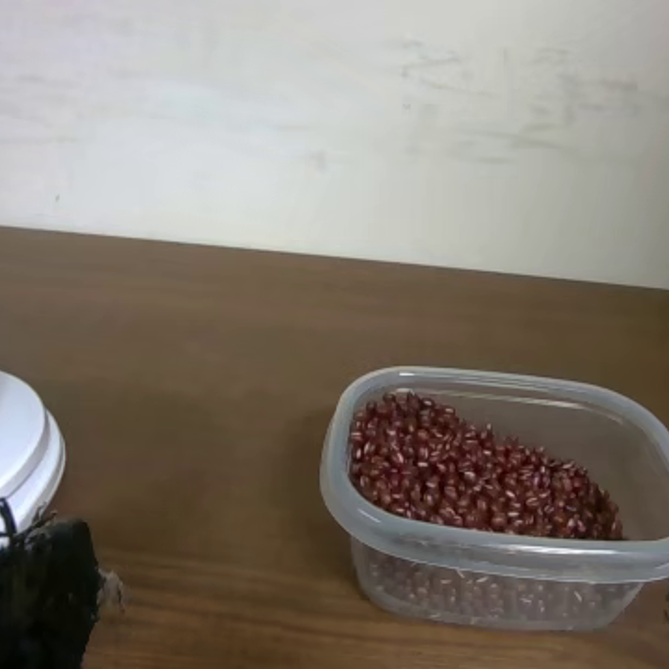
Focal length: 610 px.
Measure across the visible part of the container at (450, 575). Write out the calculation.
Physical size ≈ 12.2 cm
Edges: (500, 627), (525, 376)
Apparent size = √((525 - 500)² + (627 - 376)²) = 252 px
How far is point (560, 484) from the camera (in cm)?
28.0
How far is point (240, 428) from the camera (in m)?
0.375
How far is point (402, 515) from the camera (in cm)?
24.4
